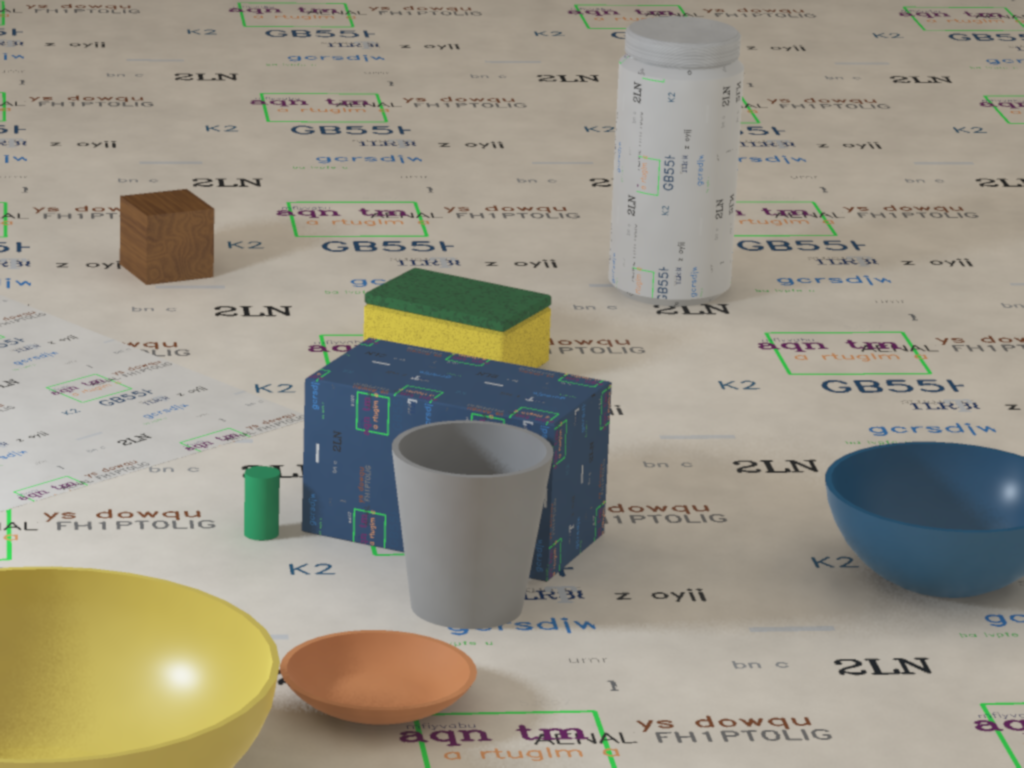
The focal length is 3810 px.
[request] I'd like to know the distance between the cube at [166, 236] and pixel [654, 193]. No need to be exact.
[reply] Close to 1 ft.
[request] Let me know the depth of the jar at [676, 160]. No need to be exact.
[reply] The depth is 7 ft.
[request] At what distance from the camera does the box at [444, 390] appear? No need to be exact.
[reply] The depth is 6 ft.
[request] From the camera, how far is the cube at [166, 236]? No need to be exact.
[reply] The depth is 7 ft.
